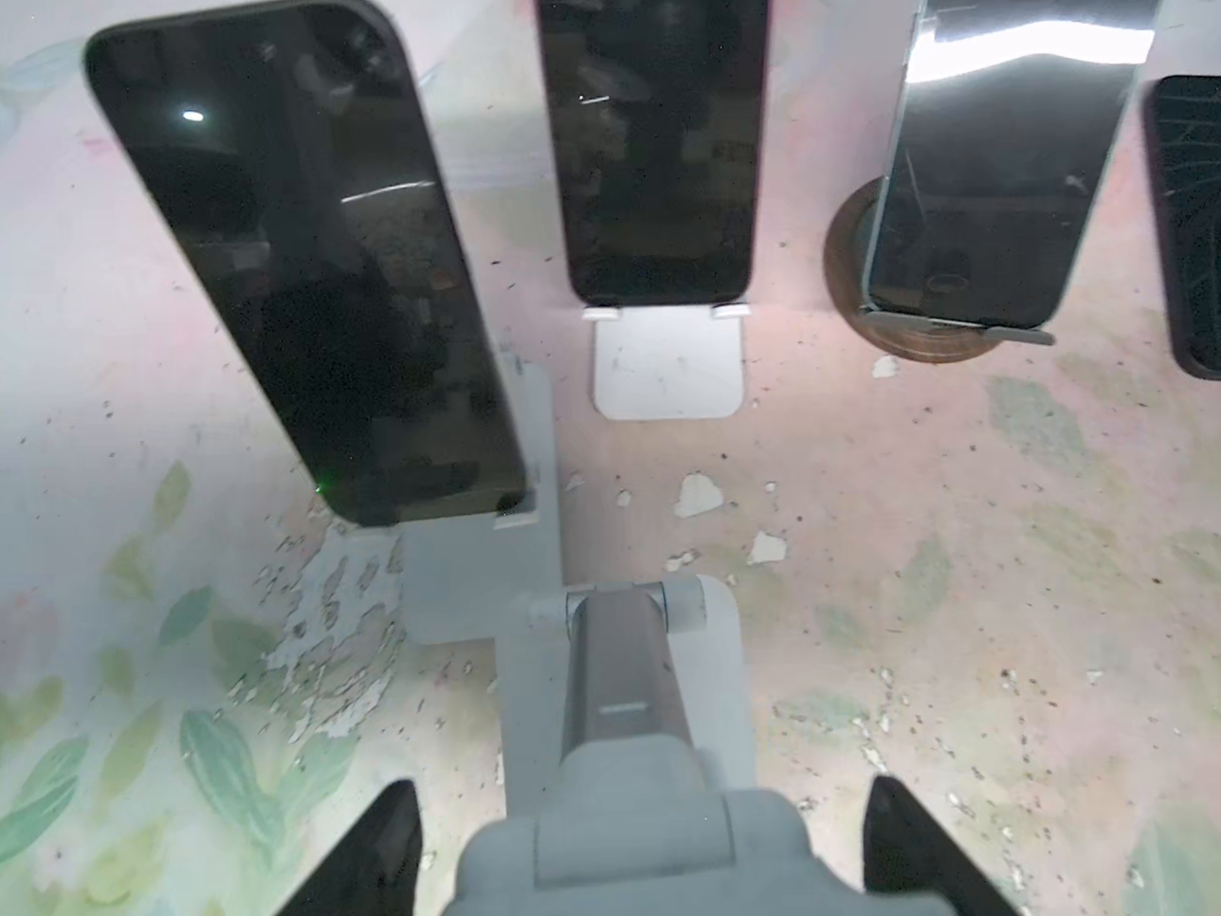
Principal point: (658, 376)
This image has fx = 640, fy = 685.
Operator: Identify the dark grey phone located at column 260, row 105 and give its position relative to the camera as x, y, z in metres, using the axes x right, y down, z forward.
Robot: [-0.086, -0.068, 0.144]
